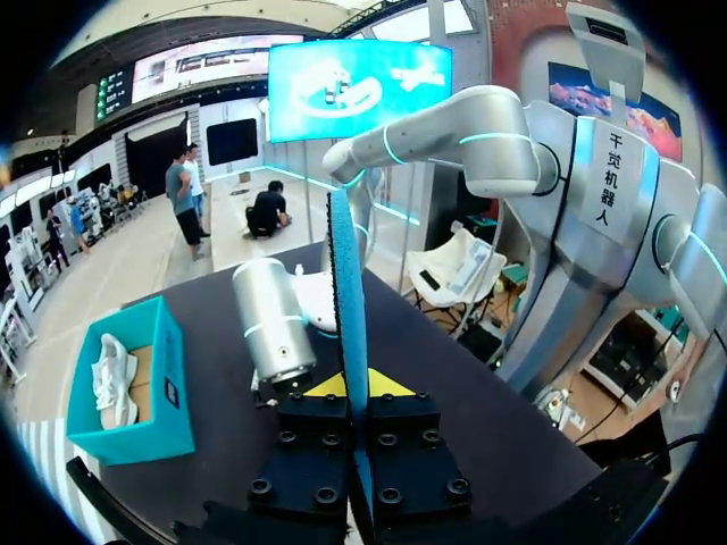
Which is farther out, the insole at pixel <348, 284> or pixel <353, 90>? Depth comparison of the insole at pixel <348, 284> and pixel <353, 90>: the farther is pixel <353, 90>.
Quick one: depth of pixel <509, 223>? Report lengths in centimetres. Pixel <509, 223> is at a depth of 216.7 centimetres.
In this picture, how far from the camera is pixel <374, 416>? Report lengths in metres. From the lens, pixel <374, 416> is about 0.073 metres away.
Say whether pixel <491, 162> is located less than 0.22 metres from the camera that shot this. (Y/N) N
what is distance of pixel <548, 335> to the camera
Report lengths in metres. The distance from the camera to pixel <548, 335> is 0.558 metres.
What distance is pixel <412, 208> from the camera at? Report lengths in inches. From the viewpoint of this photo, pixel <412, 208> is 79.3 inches away.
